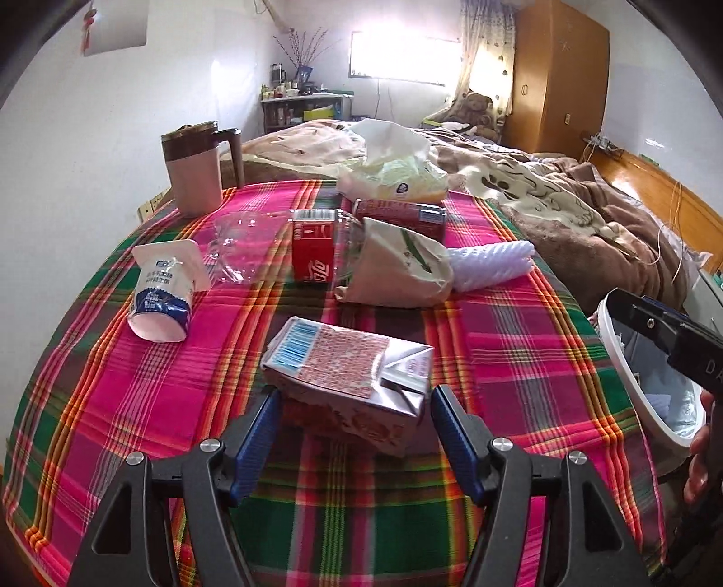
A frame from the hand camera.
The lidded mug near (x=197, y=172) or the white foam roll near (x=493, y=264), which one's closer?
the white foam roll

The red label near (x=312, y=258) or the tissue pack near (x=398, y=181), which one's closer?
the red label

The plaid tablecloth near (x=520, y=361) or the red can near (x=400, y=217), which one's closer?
the plaid tablecloth

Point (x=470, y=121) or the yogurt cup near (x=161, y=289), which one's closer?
the yogurt cup near (x=161, y=289)

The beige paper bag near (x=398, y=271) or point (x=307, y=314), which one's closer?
the beige paper bag near (x=398, y=271)

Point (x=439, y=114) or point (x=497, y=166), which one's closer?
point (x=497, y=166)

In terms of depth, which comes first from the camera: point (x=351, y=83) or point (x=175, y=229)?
point (x=175, y=229)

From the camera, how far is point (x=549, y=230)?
20.8 inches

